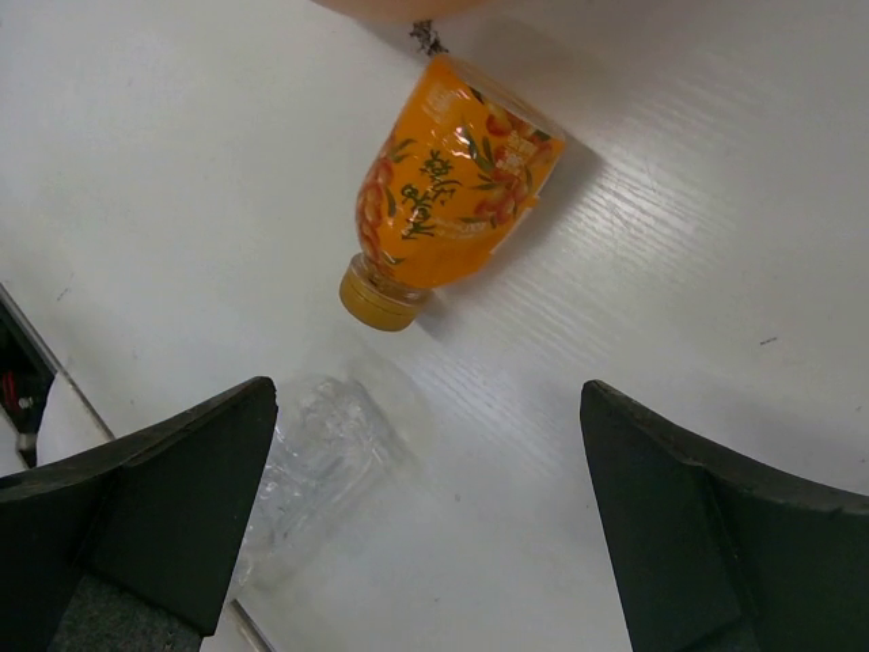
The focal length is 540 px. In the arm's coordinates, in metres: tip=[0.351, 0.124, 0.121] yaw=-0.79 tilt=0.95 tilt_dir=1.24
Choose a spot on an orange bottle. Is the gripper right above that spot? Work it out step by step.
Orange bottle: pixel (466, 159)
Spot straight below the gripper: (559, 354)
Offset right in the image ≈ -0.016 m
Offset up in the image ≈ 0.076 m
Image right, in the arm's axes = (cos(yaw), sin(yaw)) = (cos(-0.79), sin(-0.79)) = (0.704, -0.710)
Image up, in the arm's axes = (-sin(yaw), cos(yaw)) = (0.710, 0.704)
Move = offset right * image right + offset up * image up = -0.016 * (0.704, -0.710) + 0.076 * (0.710, 0.704) = (0.043, 0.065) m
New position = tip + move = (0.351, 0.124) + (0.043, 0.065) = (0.394, 0.189) m
Distance to move = sqrt(0.043^2 + 0.065^2) = 0.078 m
Lined up (within 0.02 m)? 0.078 >= 0.02, so no
